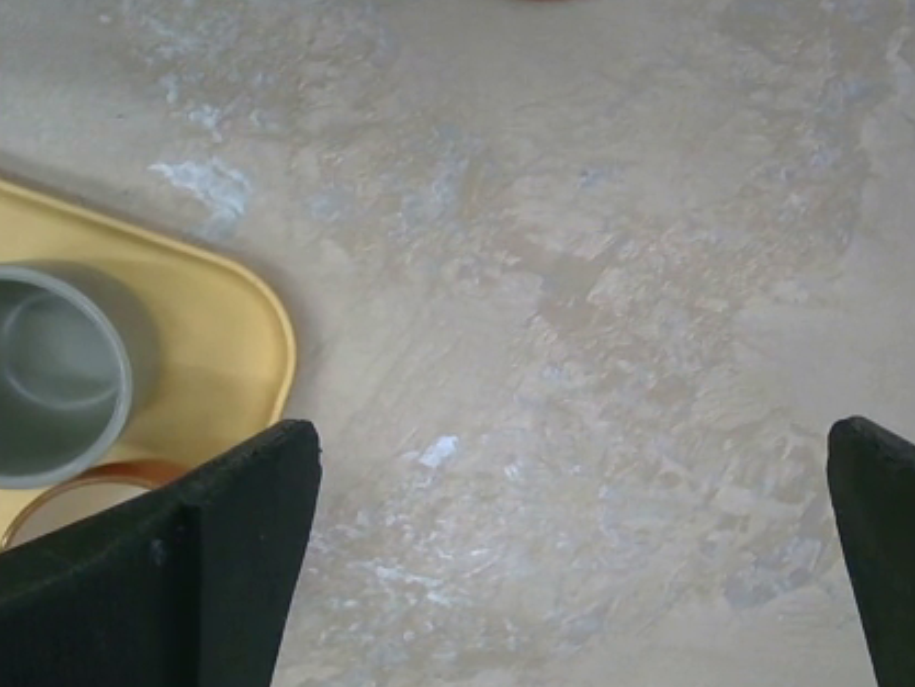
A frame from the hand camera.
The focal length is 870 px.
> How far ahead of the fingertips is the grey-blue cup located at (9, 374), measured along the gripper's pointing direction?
0.089 meters.
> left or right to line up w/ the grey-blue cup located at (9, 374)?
Left.
